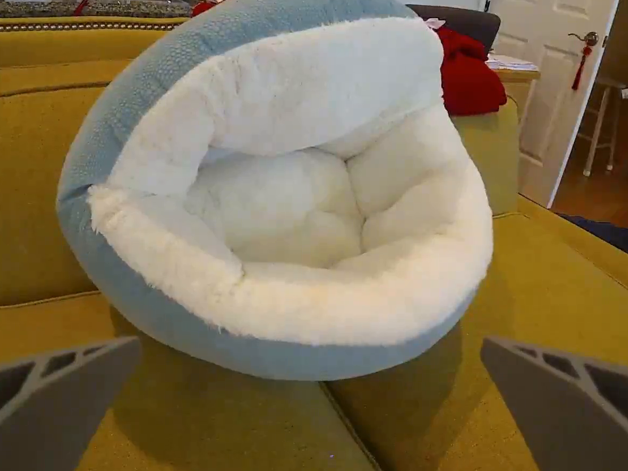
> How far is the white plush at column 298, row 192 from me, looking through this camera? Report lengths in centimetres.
63.8
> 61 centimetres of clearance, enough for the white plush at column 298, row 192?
yes
